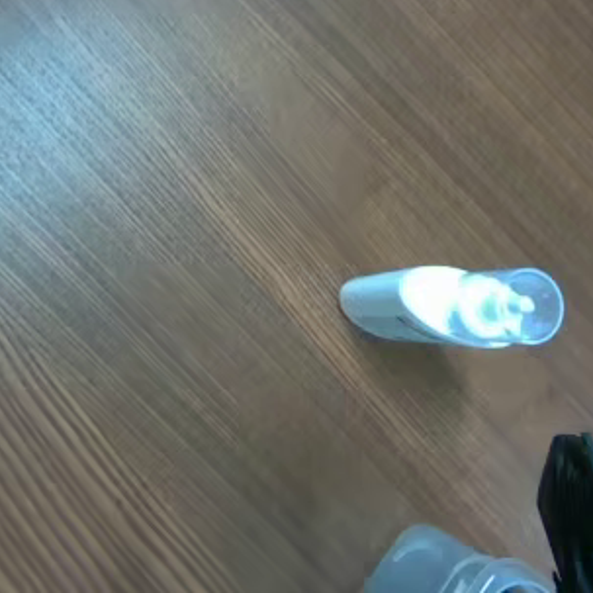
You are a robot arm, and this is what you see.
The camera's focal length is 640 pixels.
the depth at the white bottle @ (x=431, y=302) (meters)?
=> Approximately 0.28 m.
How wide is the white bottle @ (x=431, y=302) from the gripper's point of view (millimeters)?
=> Close to 33 mm.
